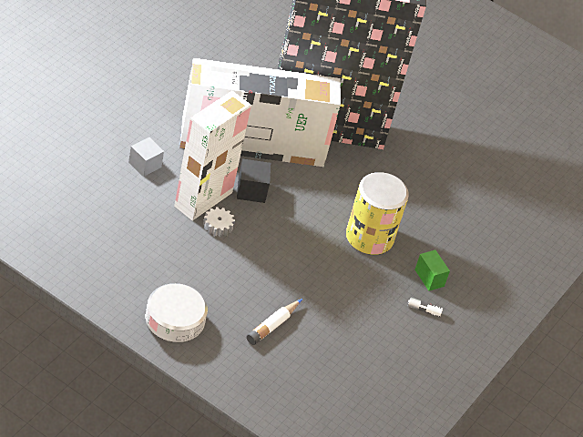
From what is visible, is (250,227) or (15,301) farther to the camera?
(15,301)

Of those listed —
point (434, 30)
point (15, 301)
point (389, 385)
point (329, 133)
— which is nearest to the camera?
point (389, 385)

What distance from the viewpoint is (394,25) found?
269.0 centimetres

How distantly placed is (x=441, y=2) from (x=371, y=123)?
407mm

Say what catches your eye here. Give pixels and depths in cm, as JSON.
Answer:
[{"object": "marker", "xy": [271, 323], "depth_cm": 258.2}, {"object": "battery", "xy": [424, 307], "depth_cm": 265.9}]

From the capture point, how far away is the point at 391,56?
273.6cm

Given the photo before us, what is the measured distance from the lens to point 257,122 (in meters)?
2.763

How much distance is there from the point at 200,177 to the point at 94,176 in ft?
0.629

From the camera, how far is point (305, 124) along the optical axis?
9.070 ft

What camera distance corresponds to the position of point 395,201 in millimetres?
2655

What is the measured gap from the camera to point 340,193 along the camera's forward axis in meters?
2.801

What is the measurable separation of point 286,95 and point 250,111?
0.063 metres

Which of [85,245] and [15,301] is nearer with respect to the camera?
[85,245]

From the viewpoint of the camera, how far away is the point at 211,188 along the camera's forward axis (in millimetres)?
2693

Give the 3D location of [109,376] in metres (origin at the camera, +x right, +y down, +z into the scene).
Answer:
(-0.334, 0.290, 3.342)

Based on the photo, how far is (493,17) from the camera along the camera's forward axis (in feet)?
10.324

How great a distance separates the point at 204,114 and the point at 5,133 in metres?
0.354

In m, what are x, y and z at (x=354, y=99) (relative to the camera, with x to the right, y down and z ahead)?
(0.098, -0.183, 2.806)
